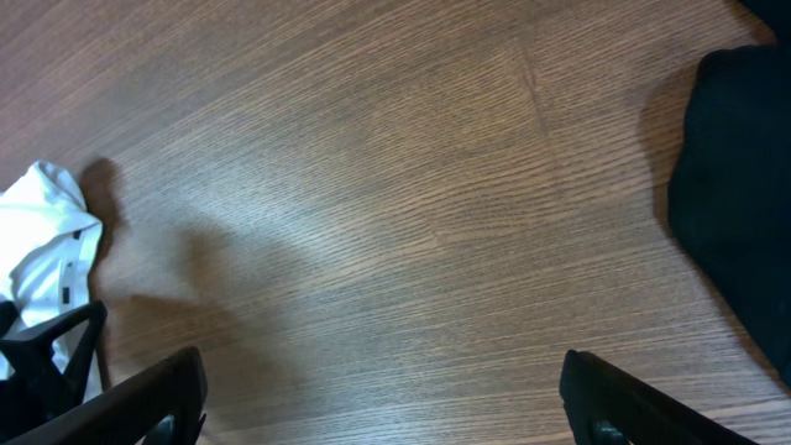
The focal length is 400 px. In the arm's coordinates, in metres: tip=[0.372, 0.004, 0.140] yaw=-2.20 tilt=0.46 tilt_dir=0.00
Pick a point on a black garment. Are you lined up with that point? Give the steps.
Black garment: pixel (729, 195)
Spot straight below the gripper: (462, 265)
Offset right in the image ~ 0.127 m
Offset up in the image ~ 0.043 m
Image right, in the arm's axes = (cos(yaw), sin(yaw)) = (cos(-2.20), sin(-2.20)) = (-0.589, -0.808)
Image up, in the arm's axes = (-sin(yaw), cos(yaw)) = (0.808, -0.589)
Move = offset right * image right + offset up * image up = 0.127 * (-0.589, -0.808) + 0.043 * (0.808, -0.589) = (-0.040, -0.128) m
Target = tip + move = (0.372, 0.004) + (-0.040, -0.128) = (0.332, -0.124) m
Length of the move = sqrt((-0.040)**2 + (-0.128)**2) = 0.134 m
Lined up (within 0.02 m)? 0.134 >= 0.02, so no
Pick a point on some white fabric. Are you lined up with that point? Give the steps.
White fabric: pixel (47, 257)
Spot straight below the gripper: (462, 265)
Offset right in the image ~ -0.318 m
Offset up in the image ~ -0.009 m
Image right, in the arm's axes = (cos(yaw), sin(yaw)) = (cos(-2.20), sin(-2.20)) = (-0.589, -0.808)
Image up, in the arm's axes = (-sin(yaw), cos(yaw)) = (0.808, -0.589)
Move = offset right * image right + offset up * image up = -0.318 * (-0.589, -0.808) + (-0.009) * (0.808, -0.589) = (0.180, 0.262) m
Target = tip + move = (0.372, 0.004) + (0.180, 0.262) = (0.552, 0.266) m
Length of the move = sqrt(0.180**2 + 0.262**2) = 0.318 m
Lined up (within 0.02 m)? 0.318 >= 0.02, so no
